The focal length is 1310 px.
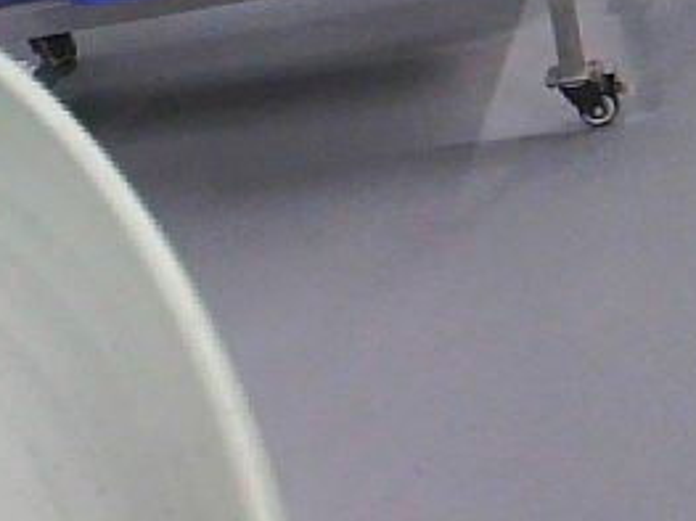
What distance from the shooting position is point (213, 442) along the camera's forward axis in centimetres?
13.0

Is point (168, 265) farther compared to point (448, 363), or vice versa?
point (448, 363)

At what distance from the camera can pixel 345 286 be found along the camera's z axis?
2.073m

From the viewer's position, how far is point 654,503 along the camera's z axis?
1509mm

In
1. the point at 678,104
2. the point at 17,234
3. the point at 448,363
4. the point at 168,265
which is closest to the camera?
the point at 168,265

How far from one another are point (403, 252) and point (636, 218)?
0.365m

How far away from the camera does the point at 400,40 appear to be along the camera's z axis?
282.8 centimetres

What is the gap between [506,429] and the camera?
168.7cm

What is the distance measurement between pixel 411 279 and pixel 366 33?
3.374ft

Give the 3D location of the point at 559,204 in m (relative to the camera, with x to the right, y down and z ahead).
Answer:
(0.334, -0.088, 2.105)

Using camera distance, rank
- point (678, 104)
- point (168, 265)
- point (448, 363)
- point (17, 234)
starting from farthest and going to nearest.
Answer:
point (678, 104), point (448, 363), point (17, 234), point (168, 265)

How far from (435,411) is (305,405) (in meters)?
0.198

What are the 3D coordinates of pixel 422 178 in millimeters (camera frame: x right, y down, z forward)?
(128, -143, 2307)

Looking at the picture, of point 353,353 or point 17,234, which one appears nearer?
point 17,234

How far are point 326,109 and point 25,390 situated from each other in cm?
247.9

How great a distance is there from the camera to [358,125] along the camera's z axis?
2547 mm

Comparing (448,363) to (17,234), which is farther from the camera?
(448,363)

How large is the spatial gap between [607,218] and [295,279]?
0.503 meters

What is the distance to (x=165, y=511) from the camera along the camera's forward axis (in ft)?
0.508

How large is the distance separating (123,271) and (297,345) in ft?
6.028

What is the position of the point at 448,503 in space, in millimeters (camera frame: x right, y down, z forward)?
(122, 298, 1600)

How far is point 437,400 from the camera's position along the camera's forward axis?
1.775m

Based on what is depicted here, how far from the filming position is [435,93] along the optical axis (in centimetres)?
257.0
